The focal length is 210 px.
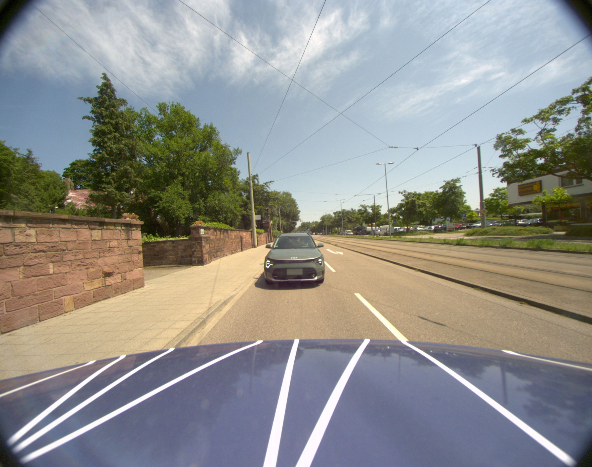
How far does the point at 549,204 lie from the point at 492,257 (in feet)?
87.5

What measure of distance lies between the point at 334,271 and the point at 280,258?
11.7 feet

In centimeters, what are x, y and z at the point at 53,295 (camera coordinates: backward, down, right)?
(-394, 114, -462)

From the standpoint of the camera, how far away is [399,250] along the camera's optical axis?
50.7ft

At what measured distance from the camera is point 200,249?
34.8 feet

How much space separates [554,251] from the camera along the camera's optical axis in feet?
30.1

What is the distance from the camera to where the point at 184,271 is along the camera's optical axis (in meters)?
9.98

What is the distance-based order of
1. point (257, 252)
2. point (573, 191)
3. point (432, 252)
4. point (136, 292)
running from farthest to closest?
1. point (573, 191)
2. point (257, 252)
3. point (432, 252)
4. point (136, 292)

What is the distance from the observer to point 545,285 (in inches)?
208

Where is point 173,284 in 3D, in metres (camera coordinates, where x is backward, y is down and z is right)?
(-7.18, 1.69, -4.27)

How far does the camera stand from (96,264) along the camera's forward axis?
15.8 ft

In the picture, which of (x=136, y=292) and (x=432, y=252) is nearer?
(x=136, y=292)

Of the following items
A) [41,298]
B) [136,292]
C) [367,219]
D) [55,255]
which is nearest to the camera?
[41,298]

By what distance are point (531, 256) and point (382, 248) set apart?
842 cm

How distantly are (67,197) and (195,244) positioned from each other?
1789 centimetres

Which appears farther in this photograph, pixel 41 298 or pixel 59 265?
pixel 59 265

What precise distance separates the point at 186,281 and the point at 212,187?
30.0 metres

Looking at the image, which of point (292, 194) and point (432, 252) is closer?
point (432, 252)

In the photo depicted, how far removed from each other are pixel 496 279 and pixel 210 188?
34.6 m

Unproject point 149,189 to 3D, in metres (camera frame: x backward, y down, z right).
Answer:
(-23.99, -5.38, -17.05)

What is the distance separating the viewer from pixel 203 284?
7058 mm

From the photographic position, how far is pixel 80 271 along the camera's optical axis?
14.6 ft

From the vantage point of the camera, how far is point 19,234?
3.51 meters
